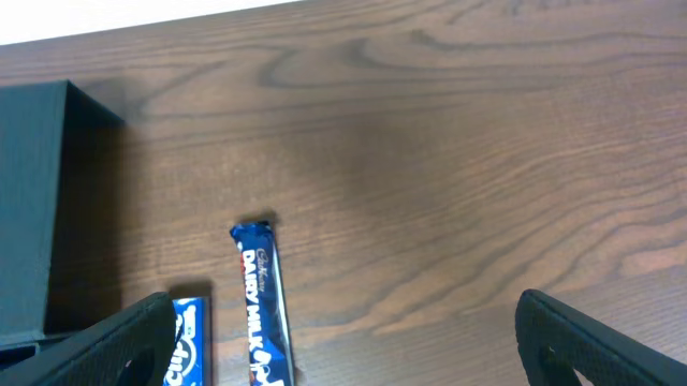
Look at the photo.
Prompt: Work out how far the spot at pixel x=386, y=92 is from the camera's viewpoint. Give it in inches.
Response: 13.9

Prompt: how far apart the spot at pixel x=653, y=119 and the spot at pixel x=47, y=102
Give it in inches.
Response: 21.3

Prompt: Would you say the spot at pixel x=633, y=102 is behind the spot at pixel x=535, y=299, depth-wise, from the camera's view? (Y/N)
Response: Y

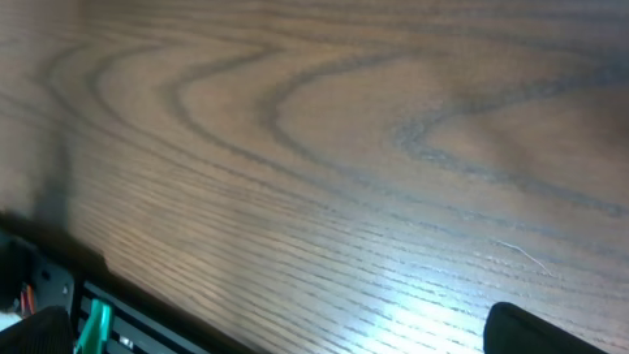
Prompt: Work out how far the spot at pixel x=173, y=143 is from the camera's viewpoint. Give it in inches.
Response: 12.7

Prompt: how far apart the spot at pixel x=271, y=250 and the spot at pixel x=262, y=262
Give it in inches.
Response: 0.4

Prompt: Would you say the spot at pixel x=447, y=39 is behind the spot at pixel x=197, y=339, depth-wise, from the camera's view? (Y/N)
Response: N

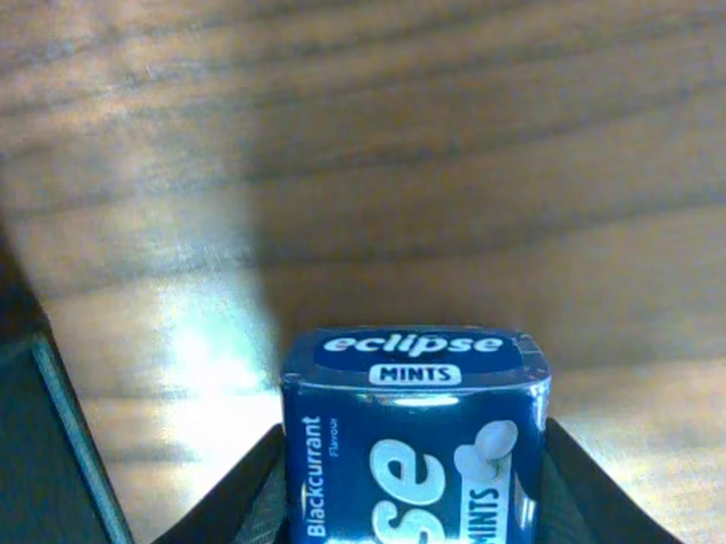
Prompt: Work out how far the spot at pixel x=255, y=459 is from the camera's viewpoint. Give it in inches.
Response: 3.1

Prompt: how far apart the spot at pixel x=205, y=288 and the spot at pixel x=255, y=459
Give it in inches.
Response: 1.3

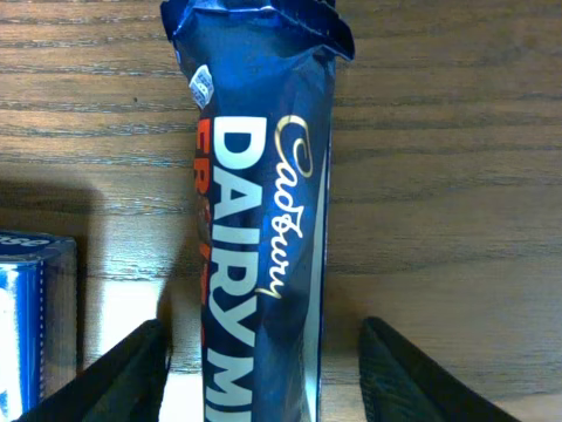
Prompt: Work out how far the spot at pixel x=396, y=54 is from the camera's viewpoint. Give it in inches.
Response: 3.5

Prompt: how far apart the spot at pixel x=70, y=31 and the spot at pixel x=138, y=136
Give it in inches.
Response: 1.1

